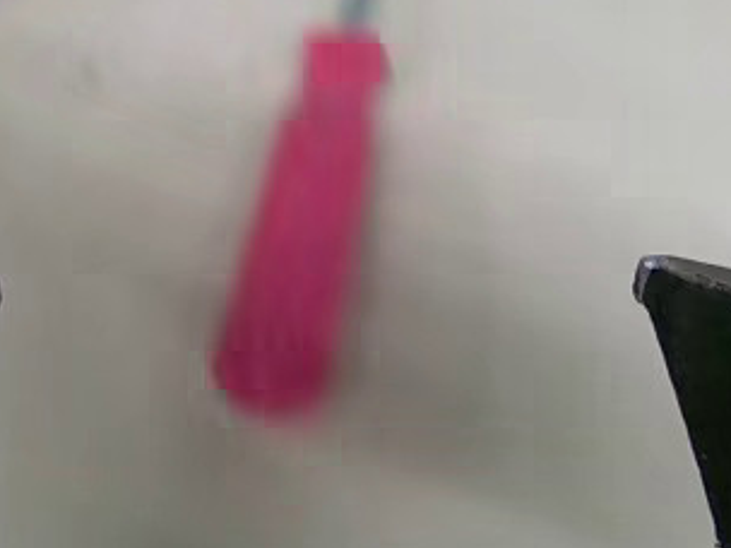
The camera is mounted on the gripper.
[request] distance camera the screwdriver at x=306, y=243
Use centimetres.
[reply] 17 cm
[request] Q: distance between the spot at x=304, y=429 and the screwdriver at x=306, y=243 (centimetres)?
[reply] 3 cm
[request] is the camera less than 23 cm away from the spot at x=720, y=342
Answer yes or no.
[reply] yes
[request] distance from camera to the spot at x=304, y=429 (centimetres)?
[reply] 16 cm
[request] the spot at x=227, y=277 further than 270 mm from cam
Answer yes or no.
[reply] no
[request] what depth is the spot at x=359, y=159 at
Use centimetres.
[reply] 19 cm
